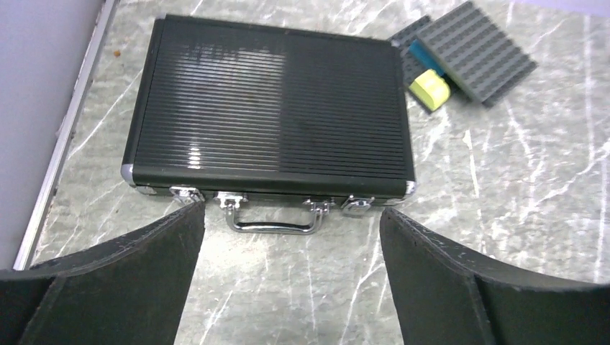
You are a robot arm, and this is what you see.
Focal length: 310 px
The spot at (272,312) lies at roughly 0.33 meters from the camera.
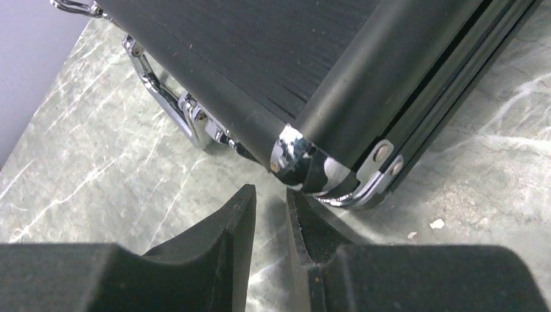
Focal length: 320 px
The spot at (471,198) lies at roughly 0.11 meters from the camera.
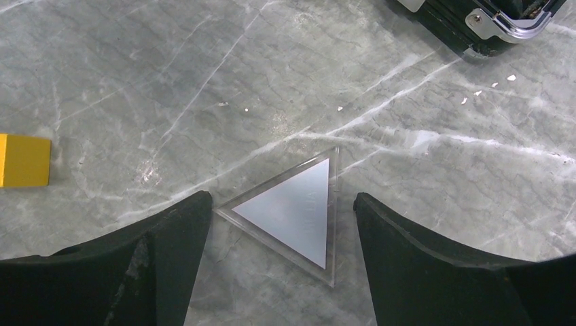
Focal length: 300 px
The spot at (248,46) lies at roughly 0.16 meters from the camera.
